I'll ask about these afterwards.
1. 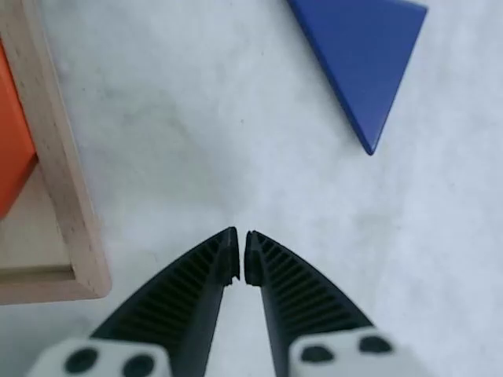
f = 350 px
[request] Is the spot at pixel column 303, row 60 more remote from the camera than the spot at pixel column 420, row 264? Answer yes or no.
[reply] No
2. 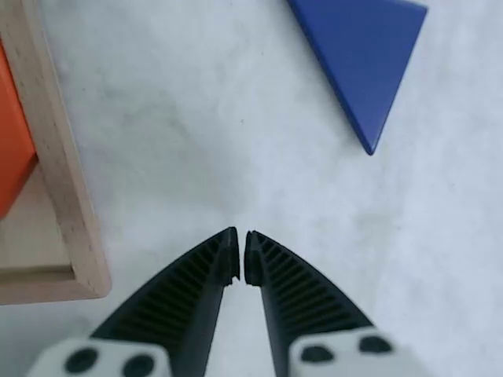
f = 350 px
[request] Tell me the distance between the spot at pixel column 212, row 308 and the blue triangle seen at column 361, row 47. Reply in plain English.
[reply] Just about 9 cm.
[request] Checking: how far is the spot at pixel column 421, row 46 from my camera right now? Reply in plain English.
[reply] Maybe 11 cm.
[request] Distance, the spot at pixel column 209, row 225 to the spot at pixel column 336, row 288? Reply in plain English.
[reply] approx 6 cm
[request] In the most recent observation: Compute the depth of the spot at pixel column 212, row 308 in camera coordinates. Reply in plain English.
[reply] It's roughly 11 cm from the lens.
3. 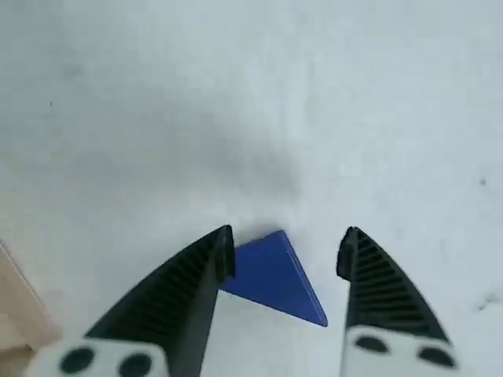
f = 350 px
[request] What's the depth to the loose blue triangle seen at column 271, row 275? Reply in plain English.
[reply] I'd say 15 cm.
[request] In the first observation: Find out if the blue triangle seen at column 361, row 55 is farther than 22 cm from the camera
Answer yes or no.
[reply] No
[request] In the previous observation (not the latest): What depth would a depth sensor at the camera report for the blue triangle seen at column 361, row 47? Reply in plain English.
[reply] 11 cm or so.
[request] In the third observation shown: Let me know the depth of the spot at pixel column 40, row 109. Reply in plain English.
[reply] The depth is 13 cm.
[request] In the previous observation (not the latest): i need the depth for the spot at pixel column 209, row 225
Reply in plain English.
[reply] Roughly 14 cm.
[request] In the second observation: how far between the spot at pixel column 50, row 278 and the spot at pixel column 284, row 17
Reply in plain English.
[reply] ~13 cm
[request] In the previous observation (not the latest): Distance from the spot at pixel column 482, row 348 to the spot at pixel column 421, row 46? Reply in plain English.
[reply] I'd say 13 cm.
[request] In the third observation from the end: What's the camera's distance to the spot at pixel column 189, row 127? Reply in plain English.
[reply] About 12 cm.
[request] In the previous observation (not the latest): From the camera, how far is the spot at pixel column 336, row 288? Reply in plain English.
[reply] It's roughly 10 cm from the lens.
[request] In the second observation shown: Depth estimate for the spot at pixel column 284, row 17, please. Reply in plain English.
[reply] About 11 cm.
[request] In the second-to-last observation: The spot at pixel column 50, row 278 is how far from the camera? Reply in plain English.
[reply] It's roughly 14 cm from the lens.
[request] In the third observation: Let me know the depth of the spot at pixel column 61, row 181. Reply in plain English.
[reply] Depth: 14 cm.
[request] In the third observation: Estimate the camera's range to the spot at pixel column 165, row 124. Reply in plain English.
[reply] The spot at pixel column 165, row 124 sits about 13 cm away.
